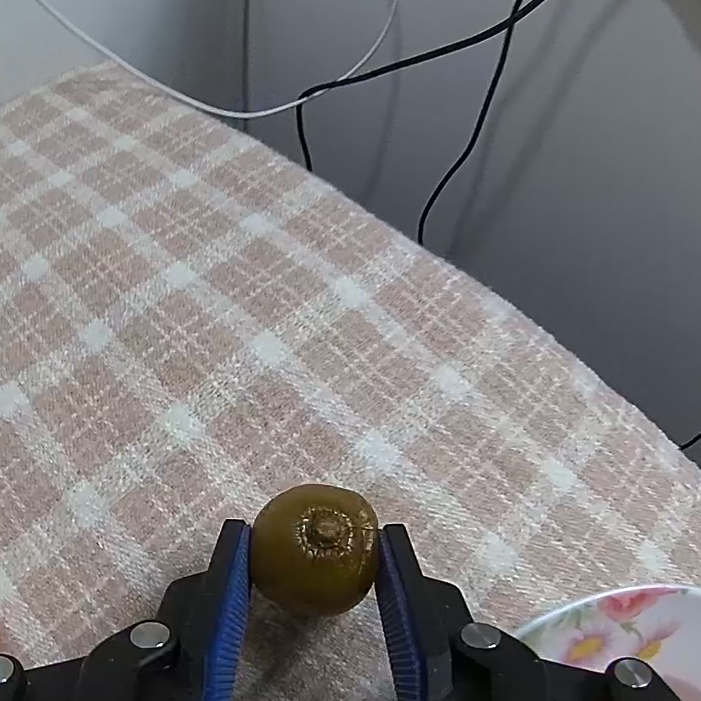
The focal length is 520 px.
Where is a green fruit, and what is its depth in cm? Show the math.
Location: (315, 537)
Edge pixels: (251, 548), (376, 551)
Apparent size = √((376 - 251)² + (551 - 548)²) = 125 px
Real size ≈ 2.8 cm
Depth = focal length · real size / apparent size = 520 · 2.8 / 125 = 11.6 cm
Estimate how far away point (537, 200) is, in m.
0.296
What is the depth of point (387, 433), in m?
0.161
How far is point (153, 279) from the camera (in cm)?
18.1
